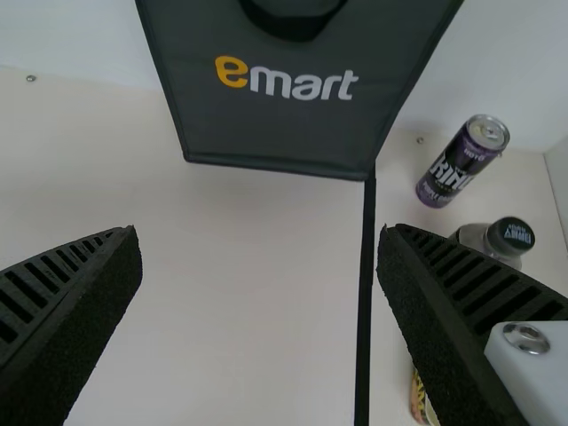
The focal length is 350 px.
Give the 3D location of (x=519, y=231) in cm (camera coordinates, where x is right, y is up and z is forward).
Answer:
(23.7, -1.9, 34.8)

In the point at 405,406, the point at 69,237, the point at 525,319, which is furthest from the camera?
the point at 69,237

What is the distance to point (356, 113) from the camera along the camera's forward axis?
41.6 cm

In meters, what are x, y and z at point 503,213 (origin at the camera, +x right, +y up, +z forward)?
(0.350, -0.002, 0.553)

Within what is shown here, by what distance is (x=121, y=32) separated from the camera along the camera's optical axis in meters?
0.52

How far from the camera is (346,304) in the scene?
0.47 meters

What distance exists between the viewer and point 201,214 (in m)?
0.51

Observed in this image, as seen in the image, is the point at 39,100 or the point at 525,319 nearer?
the point at 525,319

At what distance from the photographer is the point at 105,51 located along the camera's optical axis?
0.56 m

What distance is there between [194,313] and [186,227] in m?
0.12

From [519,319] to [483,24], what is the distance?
497mm

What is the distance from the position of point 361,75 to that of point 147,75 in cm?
40.0

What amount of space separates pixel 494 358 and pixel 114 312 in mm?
91

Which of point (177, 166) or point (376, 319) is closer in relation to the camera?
point (376, 319)

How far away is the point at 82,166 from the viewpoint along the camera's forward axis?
1.747 feet

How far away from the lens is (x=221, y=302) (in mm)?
454

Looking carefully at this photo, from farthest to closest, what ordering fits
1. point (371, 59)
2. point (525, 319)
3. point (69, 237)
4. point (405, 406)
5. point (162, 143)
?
point (162, 143)
point (69, 237)
point (405, 406)
point (371, 59)
point (525, 319)

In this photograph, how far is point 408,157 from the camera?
0.59 meters

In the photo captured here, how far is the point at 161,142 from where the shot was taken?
56.4cm

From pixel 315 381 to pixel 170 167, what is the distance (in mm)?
370

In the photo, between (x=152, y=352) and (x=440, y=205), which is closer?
(x=152, y=352)

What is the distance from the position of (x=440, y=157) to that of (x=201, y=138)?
33.5cm

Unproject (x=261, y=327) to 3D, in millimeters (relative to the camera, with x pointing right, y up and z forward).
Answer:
(-30, -146, 444)
